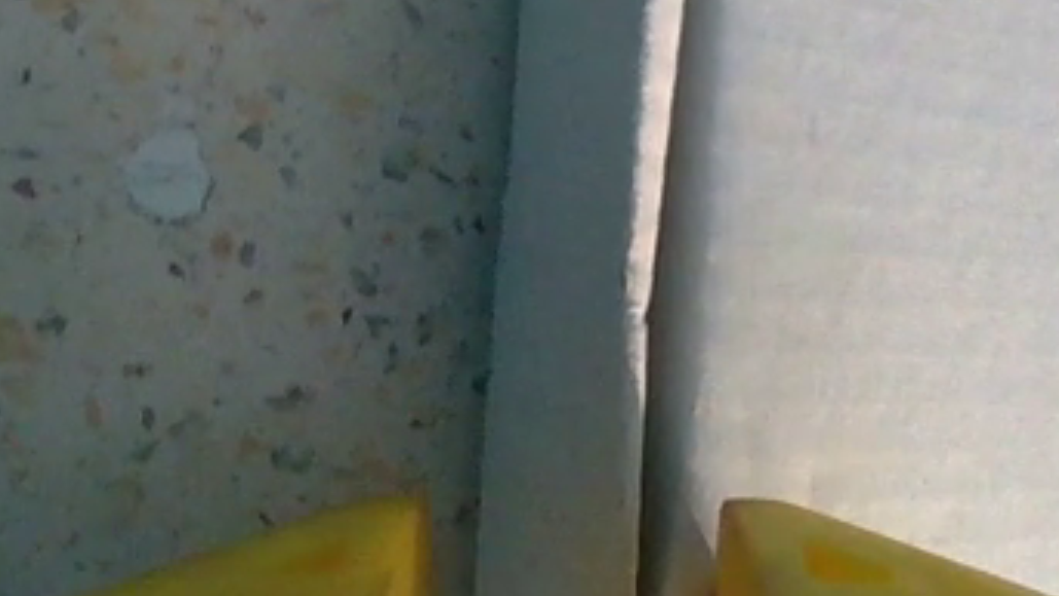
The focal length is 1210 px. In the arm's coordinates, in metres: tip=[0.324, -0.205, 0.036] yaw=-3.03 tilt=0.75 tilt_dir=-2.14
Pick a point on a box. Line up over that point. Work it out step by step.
Box: pixel (1026, 180)
Where the gripper would land: (554, 558)
Offset right in the image: about 0.046 m
Offset up in the image: about 0.030 m
Image right, in the arm's axes = (cos(yaw), sin(yaw)) = (cos(-3.03), sin(-3.03)) = (-0.994, -0.111)
Image up, in the arm's axes = (-sin(yaw), cos(yaw)) = (0.111, -0.994)
Move = offset right * image right + offset up * image up = 0.046 * (-0.994, -0.111) + 0.030 * (0.111, -0.994) = (-0.042, -0.035) m
New position = tip + move = (0.324, -0.205) + (-0.042, -0.035) = (0.282, -0.240) m
Length of the move = sqrt((-0.042)^2 + (-0.035)^2) = 0.055 m
Lined up already (within 0.02 m)? 0.055 >= 0.02, so no
